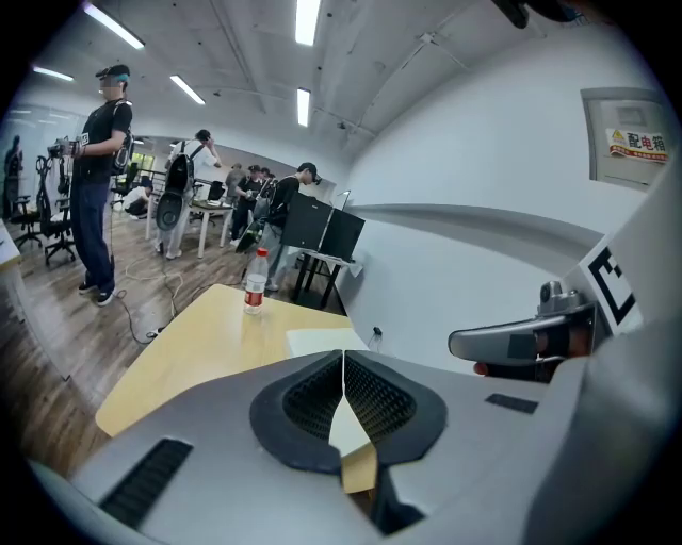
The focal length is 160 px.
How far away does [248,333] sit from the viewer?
42.5 cm

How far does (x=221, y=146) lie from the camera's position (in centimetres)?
304.5

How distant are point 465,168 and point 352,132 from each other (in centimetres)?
304.3

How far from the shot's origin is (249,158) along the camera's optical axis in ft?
11.298

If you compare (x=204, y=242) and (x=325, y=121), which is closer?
(x=204, y=242)

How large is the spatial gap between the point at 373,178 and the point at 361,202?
393mm

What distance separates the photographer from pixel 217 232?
297.0 cm

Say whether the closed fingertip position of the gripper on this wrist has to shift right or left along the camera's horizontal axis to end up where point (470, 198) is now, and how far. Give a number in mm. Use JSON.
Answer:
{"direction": "right", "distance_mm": 671}

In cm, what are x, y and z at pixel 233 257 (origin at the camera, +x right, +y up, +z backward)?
(-173.9, 22.9, -230.8)

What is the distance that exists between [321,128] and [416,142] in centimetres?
299.6

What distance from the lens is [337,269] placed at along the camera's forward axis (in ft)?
6.447

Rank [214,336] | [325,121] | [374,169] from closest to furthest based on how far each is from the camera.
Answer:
[214,336] → [374,169] → [325,121]

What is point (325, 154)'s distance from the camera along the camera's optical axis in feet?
12.108

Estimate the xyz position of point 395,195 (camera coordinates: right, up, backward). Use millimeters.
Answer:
(514, 726, -1409)

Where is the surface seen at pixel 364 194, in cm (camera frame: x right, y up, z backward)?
(34.2, 114.5, -223.8)

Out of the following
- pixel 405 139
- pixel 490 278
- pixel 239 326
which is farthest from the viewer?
pixel 405 139

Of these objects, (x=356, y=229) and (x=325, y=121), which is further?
(x=325, y=121)

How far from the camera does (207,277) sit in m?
1.572

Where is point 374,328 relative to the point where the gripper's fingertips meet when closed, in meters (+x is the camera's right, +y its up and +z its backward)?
(0.269, -0.433, -1.199)

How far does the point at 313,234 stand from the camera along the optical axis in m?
1.466

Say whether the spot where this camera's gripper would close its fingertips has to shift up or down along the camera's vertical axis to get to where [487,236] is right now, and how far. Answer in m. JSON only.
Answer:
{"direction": "up", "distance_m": 0.240}

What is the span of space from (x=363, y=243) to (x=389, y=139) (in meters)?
1.619

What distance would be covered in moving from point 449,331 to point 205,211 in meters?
2.756

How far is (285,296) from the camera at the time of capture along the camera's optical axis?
1969mm

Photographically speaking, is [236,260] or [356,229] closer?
[356,229]

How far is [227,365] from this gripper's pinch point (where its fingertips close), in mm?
384

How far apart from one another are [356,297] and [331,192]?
137.67 inches
